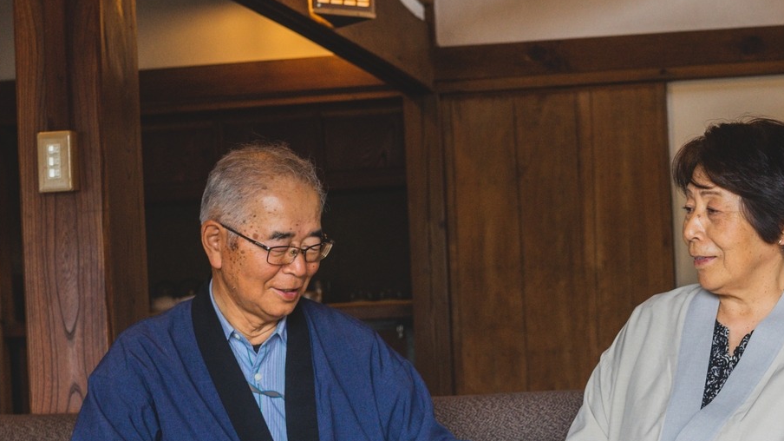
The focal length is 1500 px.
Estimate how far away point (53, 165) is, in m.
3.881
